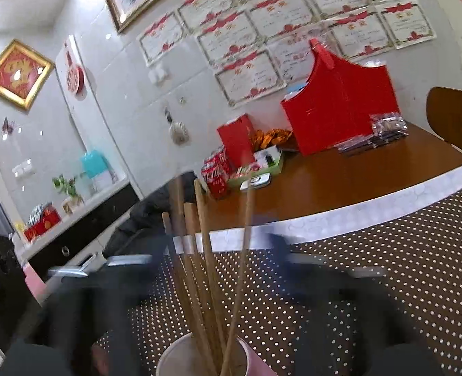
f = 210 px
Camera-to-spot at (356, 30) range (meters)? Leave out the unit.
0.556
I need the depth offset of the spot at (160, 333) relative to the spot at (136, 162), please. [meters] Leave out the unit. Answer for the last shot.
-0.968
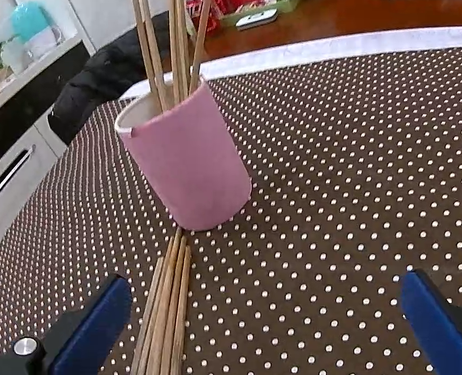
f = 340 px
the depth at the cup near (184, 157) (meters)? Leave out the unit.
0.244
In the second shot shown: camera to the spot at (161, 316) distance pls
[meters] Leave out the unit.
0.231
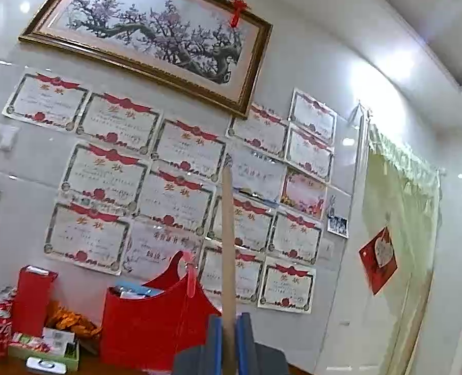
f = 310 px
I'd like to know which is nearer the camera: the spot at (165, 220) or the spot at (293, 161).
spot at (165, 220)
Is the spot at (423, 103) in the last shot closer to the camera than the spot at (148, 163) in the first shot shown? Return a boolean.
false
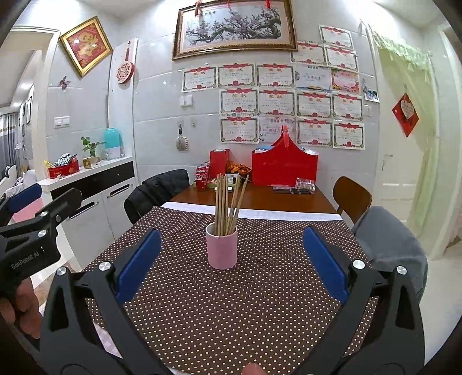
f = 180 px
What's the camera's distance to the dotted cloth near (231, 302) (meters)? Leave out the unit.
0.319
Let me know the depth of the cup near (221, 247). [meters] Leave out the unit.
0.405
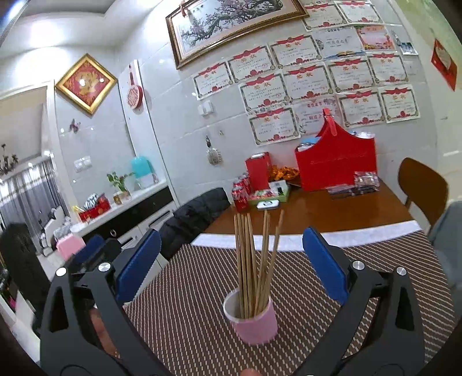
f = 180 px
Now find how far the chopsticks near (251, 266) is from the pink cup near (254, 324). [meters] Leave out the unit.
0.103
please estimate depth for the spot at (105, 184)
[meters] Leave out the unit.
1.208
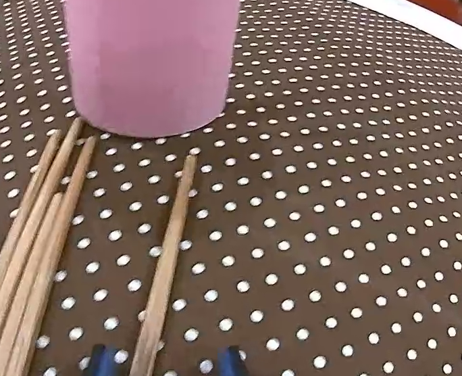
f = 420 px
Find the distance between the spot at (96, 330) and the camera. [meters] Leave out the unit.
0.123
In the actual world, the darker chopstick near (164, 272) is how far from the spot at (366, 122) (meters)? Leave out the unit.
0.147
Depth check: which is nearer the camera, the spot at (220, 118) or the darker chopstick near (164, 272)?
darker chopstick near (164, 272)
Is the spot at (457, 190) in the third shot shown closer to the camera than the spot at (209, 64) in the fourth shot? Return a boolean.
false
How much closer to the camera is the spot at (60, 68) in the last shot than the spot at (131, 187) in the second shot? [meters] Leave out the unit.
0.163
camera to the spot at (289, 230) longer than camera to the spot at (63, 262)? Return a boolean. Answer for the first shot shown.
false
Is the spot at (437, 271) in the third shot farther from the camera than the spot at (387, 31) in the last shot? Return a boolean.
true
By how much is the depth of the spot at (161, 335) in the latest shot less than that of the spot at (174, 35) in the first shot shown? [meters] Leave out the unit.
0.665
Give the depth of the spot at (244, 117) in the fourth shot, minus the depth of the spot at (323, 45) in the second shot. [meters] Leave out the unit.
0.728
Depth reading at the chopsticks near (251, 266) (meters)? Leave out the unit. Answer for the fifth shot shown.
0.276
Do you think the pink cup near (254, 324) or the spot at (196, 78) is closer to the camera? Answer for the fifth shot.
pink cup near (254, 324)
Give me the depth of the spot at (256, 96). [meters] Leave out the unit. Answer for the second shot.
0.429
